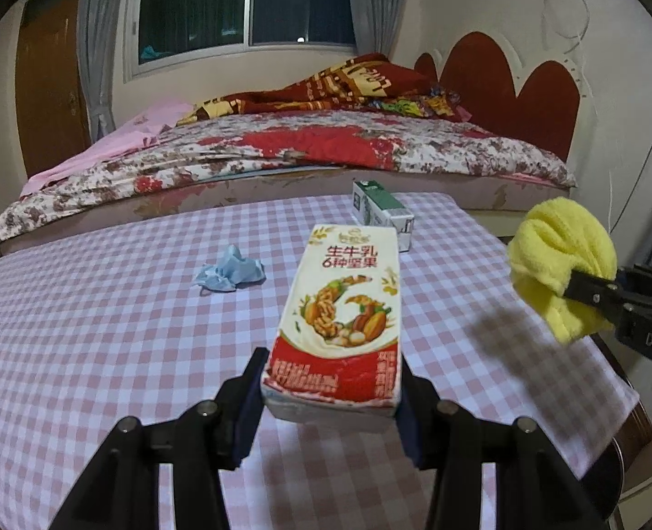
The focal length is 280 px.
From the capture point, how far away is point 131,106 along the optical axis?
1.350 metres

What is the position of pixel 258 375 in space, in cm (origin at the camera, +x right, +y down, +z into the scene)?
(-2.5, 4.0, 9.4)

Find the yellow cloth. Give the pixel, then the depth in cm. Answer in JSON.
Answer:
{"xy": [559, 255], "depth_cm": 12.2}

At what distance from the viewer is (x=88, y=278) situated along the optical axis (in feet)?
1.000

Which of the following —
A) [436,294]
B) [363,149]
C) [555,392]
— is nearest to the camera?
[555,392]

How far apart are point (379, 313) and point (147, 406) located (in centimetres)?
20.9

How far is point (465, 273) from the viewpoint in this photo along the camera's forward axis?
12.98 inches

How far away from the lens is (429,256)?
1.179 ft

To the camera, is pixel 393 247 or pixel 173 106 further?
pixel 173 106

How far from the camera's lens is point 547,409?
0.170 meters

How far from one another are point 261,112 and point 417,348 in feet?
4.108

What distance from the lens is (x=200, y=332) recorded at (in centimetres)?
25.2

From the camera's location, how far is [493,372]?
0.212 metres

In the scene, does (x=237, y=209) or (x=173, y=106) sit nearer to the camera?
(x=237, y=209)

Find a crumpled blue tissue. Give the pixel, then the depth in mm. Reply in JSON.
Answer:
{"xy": [229, 273], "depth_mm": 289}

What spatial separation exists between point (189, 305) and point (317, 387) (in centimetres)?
24.1

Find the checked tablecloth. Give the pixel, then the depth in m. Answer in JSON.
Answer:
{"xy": [106, 338], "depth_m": 0.230}

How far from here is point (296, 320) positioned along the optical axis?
4.54 inches

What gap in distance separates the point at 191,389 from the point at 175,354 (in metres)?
0.044

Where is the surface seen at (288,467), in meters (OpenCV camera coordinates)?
(-0.026, 0.138, 0.155)
